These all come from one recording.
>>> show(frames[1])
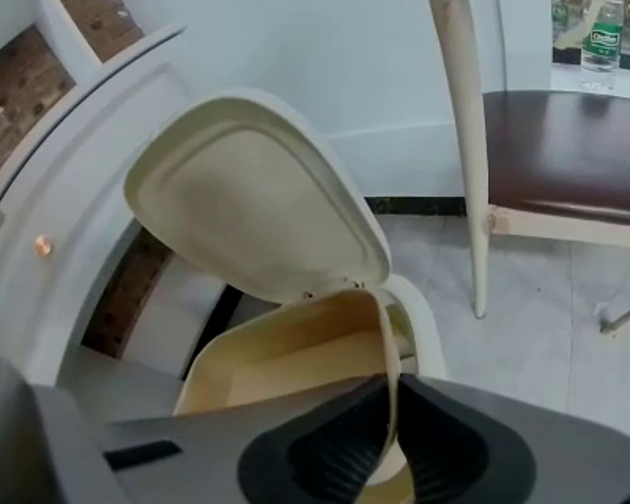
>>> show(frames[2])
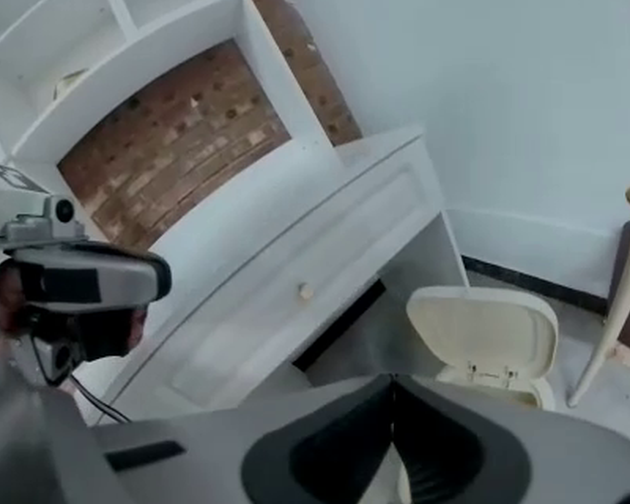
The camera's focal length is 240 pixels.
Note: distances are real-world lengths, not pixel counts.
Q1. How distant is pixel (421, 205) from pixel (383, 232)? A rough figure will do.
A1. Estimated: 9cm.

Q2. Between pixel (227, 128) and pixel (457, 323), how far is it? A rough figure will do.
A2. approx 95cm

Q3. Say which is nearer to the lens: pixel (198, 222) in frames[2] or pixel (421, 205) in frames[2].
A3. Pixel (421, 205) in frames[2] is closer.

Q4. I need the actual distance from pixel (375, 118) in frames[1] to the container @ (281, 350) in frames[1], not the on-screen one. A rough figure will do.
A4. That's roughly 61cm.

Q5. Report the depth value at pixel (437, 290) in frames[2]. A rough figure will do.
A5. The camera is 23cm from pixel (437, 290) in frames[2].

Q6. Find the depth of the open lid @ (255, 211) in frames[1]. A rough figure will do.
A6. The camera is 20cm from the open lid @ (255, 211) in frames[1].

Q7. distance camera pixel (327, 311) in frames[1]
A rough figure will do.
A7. 17cm from the camera.

